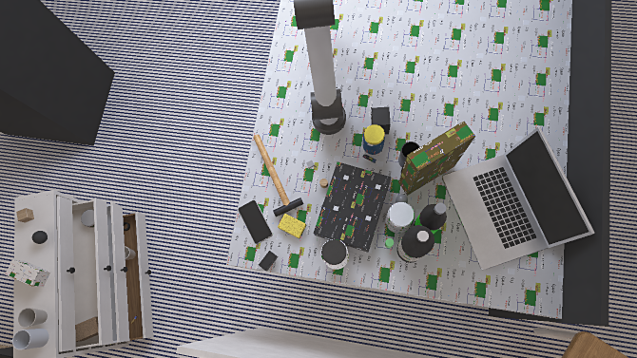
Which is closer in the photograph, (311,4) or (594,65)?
(311,4)

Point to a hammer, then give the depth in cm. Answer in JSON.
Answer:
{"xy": [277, 181], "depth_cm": 157.6}

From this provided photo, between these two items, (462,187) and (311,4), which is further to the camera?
(462,187)

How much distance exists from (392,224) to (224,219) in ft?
4.125

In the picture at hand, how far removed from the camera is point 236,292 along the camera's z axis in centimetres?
230.3

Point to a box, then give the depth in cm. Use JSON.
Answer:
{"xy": [352, 206], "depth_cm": 149.6}

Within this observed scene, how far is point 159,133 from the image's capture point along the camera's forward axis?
102.51 inches

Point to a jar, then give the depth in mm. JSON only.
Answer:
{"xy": [399, 217], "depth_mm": 1406}

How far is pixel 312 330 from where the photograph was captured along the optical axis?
2217 mm

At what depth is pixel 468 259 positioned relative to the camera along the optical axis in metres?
1.469

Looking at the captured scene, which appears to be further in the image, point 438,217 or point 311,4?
point 438,217

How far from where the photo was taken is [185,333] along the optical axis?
7.434ft

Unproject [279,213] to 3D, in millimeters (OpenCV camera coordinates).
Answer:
(-136, 122, 1546)

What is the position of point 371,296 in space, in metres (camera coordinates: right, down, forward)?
(0.271, 0.607, 2.239)

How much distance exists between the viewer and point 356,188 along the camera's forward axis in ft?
4.964

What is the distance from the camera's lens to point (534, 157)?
1.396 metres

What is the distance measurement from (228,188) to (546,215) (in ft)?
5.341

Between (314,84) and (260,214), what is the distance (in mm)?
490

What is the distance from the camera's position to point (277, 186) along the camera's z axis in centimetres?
157.3

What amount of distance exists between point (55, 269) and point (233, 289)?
2.761 feet

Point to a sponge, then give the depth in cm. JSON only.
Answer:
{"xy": [292, 225], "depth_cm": 152.6}
